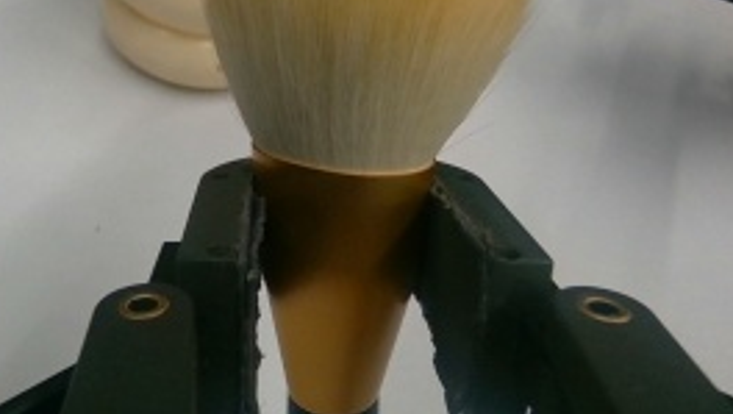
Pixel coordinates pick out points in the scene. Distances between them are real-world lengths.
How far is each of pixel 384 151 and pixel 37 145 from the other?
219mm

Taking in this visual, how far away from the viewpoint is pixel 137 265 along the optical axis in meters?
0.22

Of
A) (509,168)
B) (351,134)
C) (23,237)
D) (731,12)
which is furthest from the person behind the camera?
(731,12)

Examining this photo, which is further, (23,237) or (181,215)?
(181,215)

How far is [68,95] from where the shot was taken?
0.859 ft

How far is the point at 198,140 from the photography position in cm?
26.8

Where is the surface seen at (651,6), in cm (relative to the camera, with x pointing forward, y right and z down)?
(45.6, 20.3, -14.5)

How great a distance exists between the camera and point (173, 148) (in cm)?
26.1

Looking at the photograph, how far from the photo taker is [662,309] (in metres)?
0.29

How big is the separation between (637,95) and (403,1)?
0.35m

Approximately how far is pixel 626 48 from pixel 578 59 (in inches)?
1.79

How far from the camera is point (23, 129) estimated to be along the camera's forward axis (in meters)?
0.24

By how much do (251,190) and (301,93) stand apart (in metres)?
0.02

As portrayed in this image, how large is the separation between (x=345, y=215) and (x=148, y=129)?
0.21 meters

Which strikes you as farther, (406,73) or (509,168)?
(509,168)

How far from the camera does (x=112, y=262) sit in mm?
221

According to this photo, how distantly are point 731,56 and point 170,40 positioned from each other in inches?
15.06

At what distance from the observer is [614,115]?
0.36 meters

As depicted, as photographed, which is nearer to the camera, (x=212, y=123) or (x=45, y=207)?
(x=45, y=207)

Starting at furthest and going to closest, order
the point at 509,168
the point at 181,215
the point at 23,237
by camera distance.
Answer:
the point at 509,168 → the point at 181,215 → the point at 23,237

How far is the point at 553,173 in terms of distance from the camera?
0.32 meters

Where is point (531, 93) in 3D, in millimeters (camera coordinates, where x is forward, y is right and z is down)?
(356, 93, -66)

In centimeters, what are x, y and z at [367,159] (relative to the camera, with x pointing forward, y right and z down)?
(7.8, 0.0, -0.6)
